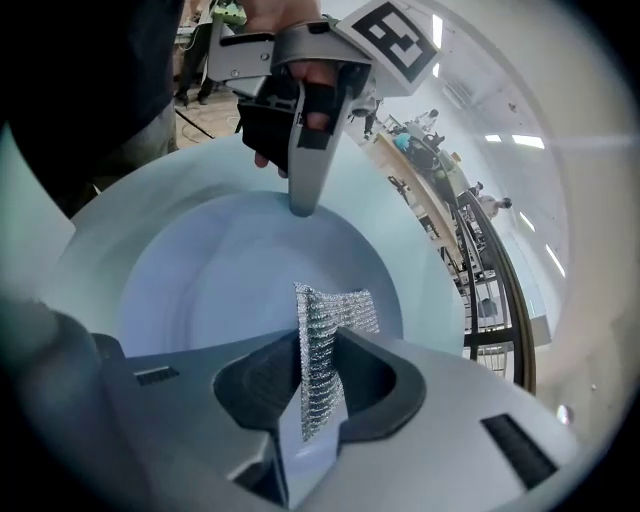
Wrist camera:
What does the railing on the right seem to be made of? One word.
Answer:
Metal
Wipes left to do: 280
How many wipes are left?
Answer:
There are 280 wipes left to do.
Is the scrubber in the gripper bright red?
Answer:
No, it's silvery grey.
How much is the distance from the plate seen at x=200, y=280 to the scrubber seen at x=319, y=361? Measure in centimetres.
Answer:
Approximately 11.0 centimetres.
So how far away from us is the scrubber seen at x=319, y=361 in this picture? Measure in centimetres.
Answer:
The scrubber seen at x=319, y=361 sits about 8.7 centimetres away.
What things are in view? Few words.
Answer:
Scrubber, plate, two grippers, marker tag, railing, people
